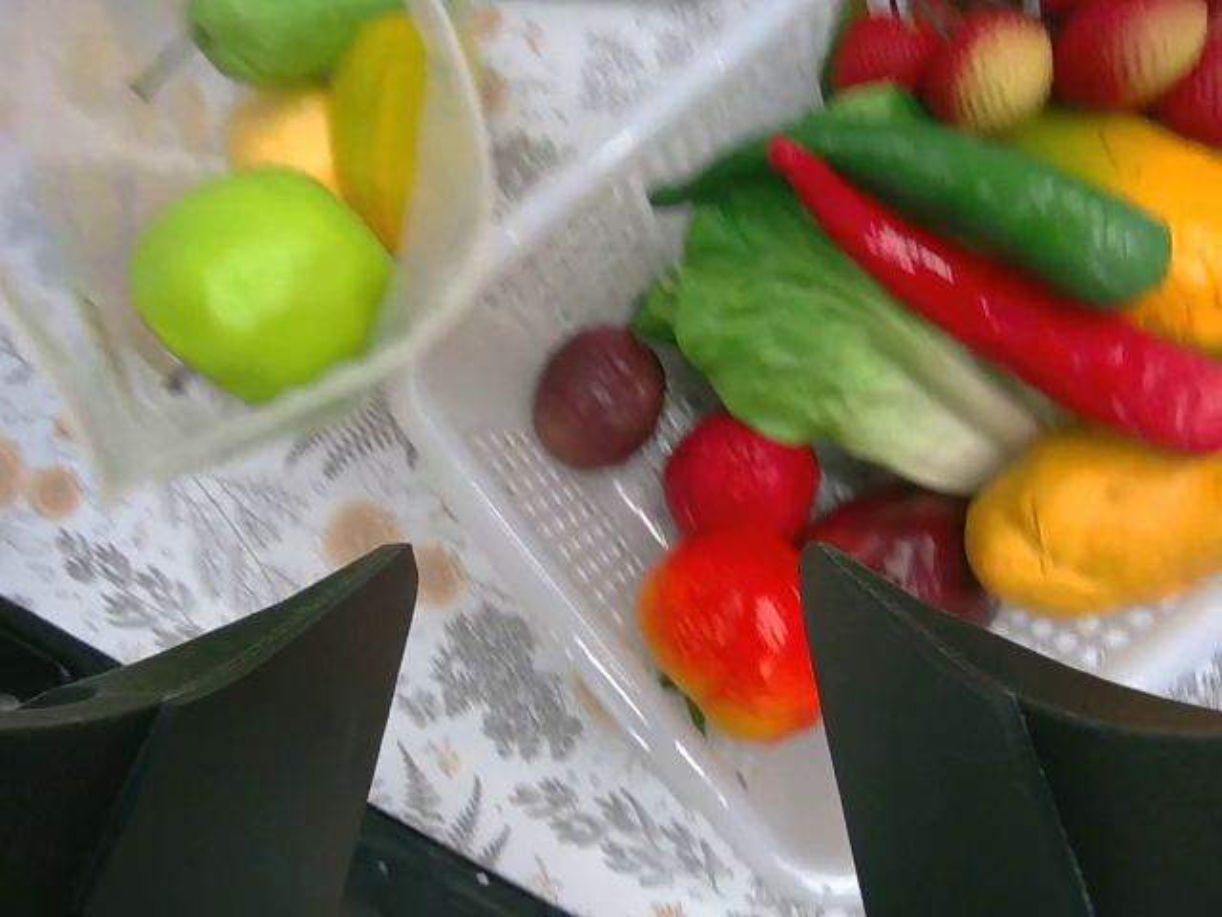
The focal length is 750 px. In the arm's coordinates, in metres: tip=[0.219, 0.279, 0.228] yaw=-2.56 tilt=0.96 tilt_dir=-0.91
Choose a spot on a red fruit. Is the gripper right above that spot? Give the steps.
Red fruit: pixel (728, 472)
Spot straight below the gripper: (660, 544)
Error right in the picture ≈ 0.030 m
Error up in the picture ≈ 0.029 m
Picture right, in the arm's axes = (cos(yaw), sin(yaw)) = (cos(-2.56), sin(-2.56)) = (-0.836, -0.549)
Picture up, in the arm's axes = (-sin(yaw), cos(yaw)) = (0.549, -0.836)
Move = error right · picture right + error up · picture up = 0.030 · (-0.836, -0.549) + 0.029 · (0.549, -0.836) = (-0.009, -0.041) m
Target = tip + move = (0.219, 0.279) + (-0.009, -0.041) = (0.210, 0.238) m
Length of the move = √((-0.009)² + (-0.041)²) = 0.042 m
Lined up (within 0.02 m)? 0.042 ≥ 0.02, so no
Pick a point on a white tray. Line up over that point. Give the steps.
White tray: pixel (569, 539)
Spot straight below the gripper: (660, 544)
Error right in the picture ≈ -0.032 m
Error up in the picture ≈ 0.003 m
Picture right, in the arm's axes = (cos(yaw), sin(yaw)) = (cos(-2.56), sin(-2.56)) = (-0.836, -0.549)
Picture up, in the arm's axes = (-sin(yaw), cos(yaw)) = (0.549, -0.836)
Move = error right · picture right + error up · picture up = -0.032 · (-0.836, -0.549) + 0.003 · (0.549, -0.836) = (0.028, 0.015) m
Target = tip + move = (0.219, 0.279) + (0.028, 0.015) = (0.247, 0.294) m
Length of the move = √(0.028² + 0.015²) = 0.032 m
Lined up to begin with (within 0.02 m)? 0.032 ≥ 0.02, so no
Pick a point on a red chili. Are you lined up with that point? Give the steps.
Red chili: pixel (1152, 390)
Spot straight below the gripper: (660, 544)
Error right in the picture ≈ 0.150 m
Error up in the picture ≈ 0.048 m
Picture right, in the arm's axes = (cos(yaw), sin(yaw)) = (cos(-2.56), sin(-2.56)) = (-0.836, -0.549)
Picture up, in the arm's axes = (-sin(yaw), cos(yaw)) = (0.549, -0.836)
Move = error right · picture right + error up · picture up = 0.150 · (-0.836, -0.549) + 0.048 · (0.549, -0.836) = (-0.099, -0.122) m
Target = tip + move = (0.219, 0.279) + (-0.099, -0.122) = (0.120, 0.157) m
Length of the move = √((-0.099)² + (-0.122)²) = 0.157 m
Lined up (within 0.02 m)? 0.157 ≥ 0.02, so no
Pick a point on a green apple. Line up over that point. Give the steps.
Green apple: pixel (260, 277)
Spot straight below the gripper: (660, 544)
Error right in the picture ≈ -0.101 m
Error up in the picture ≈ 0.076 m
Picture right, in the arm's axes = (cos(yaw), sin(yaw)) = (cos(-2.56), sin(-2.56)) = (-0.836, -0.549)
Picture up, in the arm's axes = (-sin(yaw), cos(yaw)) = (0.549, -0.836)
Move = error right · picture right + error up · picture up = -0.101 · (-0.836, -0.549) + 0.076 · (0.549, -0.836) = (0.126, -0.008) m
Target = tip + move = (0.219, 0.279) + (0.126, -0.008) = (0.345, 0.271) m
Length of the move = √(0.126² + (-0.008)²) = 0.126 m
Lined up to begin with (within 0.02 m)? 0.126 ≥ 0.02, so no
